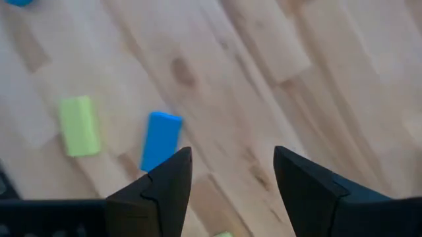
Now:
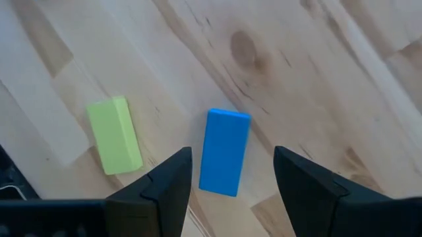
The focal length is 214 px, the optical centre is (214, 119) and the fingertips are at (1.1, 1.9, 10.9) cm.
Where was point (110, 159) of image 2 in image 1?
[74, 144]
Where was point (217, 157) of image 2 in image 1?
[155, 146]
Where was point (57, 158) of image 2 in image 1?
[27, 142]
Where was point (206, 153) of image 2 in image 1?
[148, 144]
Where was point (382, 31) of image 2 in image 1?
[270, 70]
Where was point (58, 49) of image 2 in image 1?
[38, 52]
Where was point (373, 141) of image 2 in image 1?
[264, 144]
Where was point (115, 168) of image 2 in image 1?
[77, 151]
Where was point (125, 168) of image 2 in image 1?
[85, 152]
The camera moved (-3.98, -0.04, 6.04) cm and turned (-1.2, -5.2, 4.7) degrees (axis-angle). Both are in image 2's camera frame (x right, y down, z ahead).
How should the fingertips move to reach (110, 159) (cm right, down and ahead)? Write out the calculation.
Match in image 1: (74, 144)
Lens distortion: small
With the camera's turn undone = (74, 144) rotated by (1.2, 5.2, -4.7) degrees = (103, 148)
Shift in y = 148 − 159 = -11 px
Pixels from centre = 148 − 119 = 29 px
Depth = (focal length × move down − pixels from centre × move ahead) / shift = (214 × (-0.04) − 29 × 6.04) / (-11) = (-8.56 − 175.16) / (-11) = -183.72 / (-11) = 16.7 cm
Right of the camera = (x − centre x) × depth / focal length = (110 − 214) × 16.7 / 214 = -8.1 cm
Down from the camera = (y − centre y) × depth / focal length = (159 − 119) × 16.7 / 214 = 3.1 cm
Offset = (right, down, depth) − fingertips = (-8.1, 3.1, 16.7) − (1.1, 1.9, 10.9) = (-9.2, 1.2, 5.8) cm
Would closing now pinch that exact spot? no
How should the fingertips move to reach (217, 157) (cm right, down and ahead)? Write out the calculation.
Match in image 1: (155, 146)
Lens distortion: small
With the camera's turn undone = (155, 146) rotated by (1.2, 5.2, -4.7) degrees = (178, 145)
Shift in x = 178 − 217 = -39 px
Pixels from centre = 178 − 214 = -36 px
Depth = (focal length × move right − pixels from centre × move ahead) / shift = (214 × (-3.98) − (-36) × 6.04) / (-39) = (-851.72 − (-217.44)) / (-39) = -634.28 / (-39) = 16.3 cm
Right of the camera = (x − centre x) × depth / focal length = (217 − 214) × 16.3 / 214 = 0.2 cm
Down from the camera = (y − centre y) × depth / focal length = (157 − 119) × 16.3 / 214 = 2.9 cm
Offset = (right, down, depth) − fingertips = (0.2, 2.9, 16.3) − (1.1, 1.9, 10.9) = (-0.9, 1.0, 5.4) cm
Would closing now pinch that exact spot? no
